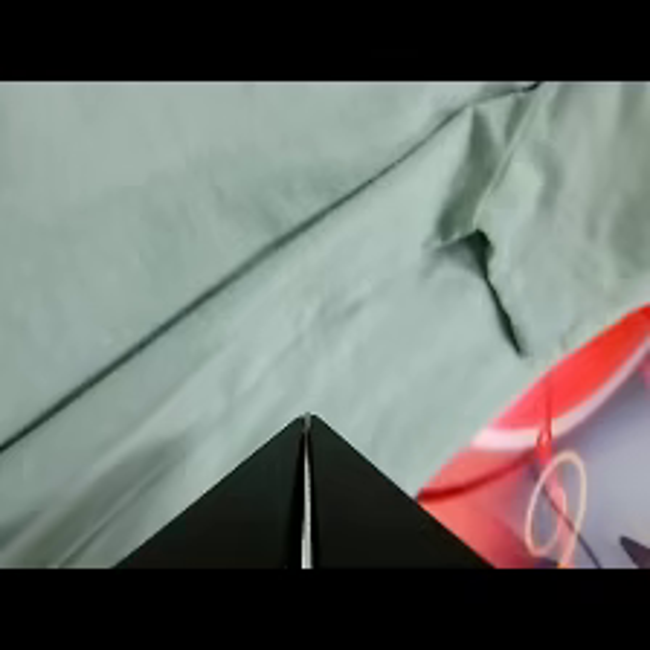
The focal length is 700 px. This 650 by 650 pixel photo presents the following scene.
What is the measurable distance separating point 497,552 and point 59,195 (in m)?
0.26

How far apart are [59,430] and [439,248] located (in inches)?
6.28

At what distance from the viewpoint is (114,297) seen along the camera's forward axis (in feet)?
0.62

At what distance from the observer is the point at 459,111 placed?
27.3 cm

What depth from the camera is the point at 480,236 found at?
29.0 centimetres

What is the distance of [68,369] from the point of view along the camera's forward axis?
18.4cm

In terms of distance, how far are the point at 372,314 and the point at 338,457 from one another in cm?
11.6

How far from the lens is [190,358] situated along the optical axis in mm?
207

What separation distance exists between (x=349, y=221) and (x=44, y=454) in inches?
4.89

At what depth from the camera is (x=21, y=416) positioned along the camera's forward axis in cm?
17.8

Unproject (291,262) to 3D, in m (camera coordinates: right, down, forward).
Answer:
(-0.004, -0.024, 0.227)

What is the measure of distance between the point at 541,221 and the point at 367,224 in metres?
0.11

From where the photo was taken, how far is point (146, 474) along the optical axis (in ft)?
0.67

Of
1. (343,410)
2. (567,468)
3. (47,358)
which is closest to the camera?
(47,358)

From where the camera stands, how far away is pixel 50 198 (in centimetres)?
17.6

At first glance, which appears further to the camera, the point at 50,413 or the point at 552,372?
the point at 552,372

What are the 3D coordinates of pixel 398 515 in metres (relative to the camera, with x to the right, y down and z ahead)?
(0.017, 0.031, 0.122)

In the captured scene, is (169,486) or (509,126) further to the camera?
(509,126)

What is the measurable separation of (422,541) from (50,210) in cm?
12.3

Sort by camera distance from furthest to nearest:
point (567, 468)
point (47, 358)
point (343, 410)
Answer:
1. point (567, 468)
2. point (343, 410)
3. point (47, 358)

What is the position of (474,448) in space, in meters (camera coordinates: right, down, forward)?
(0.076, 0.050, 0.308)

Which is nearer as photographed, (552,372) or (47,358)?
(47,358)

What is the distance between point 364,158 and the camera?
241 millimetres
